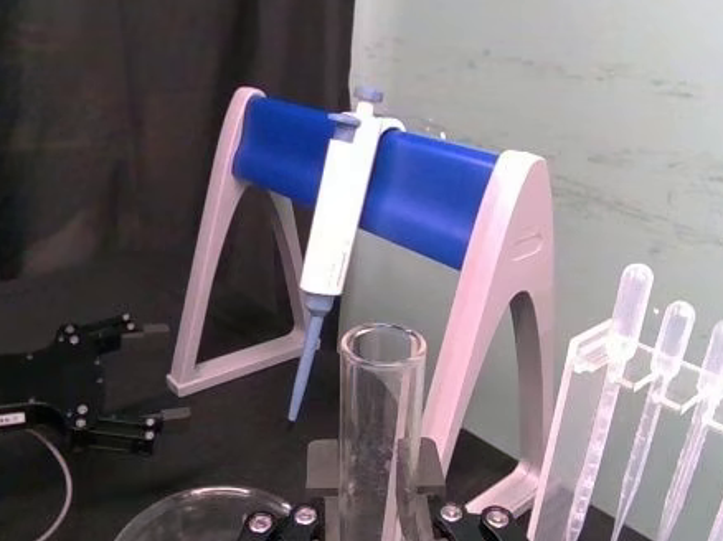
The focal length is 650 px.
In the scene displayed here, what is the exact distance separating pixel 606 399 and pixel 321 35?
0.682 metres

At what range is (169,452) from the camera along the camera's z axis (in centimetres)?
52.9

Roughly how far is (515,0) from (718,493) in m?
0.601

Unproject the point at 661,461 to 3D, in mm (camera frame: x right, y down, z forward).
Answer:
(348, 222, 781)

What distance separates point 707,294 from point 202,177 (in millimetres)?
642

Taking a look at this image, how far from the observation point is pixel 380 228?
0.426m

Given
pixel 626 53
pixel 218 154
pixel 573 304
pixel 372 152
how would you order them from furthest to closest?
pixel 573 304 > pixel 626 53 > pixel 218 154 > pixel 372 152

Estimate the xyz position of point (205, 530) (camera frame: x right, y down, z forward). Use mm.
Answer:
(-79, 132, 328)

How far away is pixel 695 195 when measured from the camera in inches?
26.75

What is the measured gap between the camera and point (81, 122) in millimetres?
783

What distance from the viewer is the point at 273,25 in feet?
2.800

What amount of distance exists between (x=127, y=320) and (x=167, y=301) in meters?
0.306

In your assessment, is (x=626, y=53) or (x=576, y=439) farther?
(x=626, y=53)

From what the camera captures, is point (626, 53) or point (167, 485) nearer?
point (167, 485)

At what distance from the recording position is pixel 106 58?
2.522 ft

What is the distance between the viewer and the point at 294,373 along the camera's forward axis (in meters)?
0.659

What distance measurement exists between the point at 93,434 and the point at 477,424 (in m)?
0.692

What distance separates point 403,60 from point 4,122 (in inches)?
20.35

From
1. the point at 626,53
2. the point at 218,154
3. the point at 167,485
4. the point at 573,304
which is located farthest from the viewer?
the point at 573,304

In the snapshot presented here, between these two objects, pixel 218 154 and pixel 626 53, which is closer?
pixel 218 154

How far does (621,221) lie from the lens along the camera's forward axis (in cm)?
74.4

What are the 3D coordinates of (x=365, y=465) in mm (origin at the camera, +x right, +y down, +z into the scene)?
(1, 42, 140)

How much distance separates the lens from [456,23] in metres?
0.819
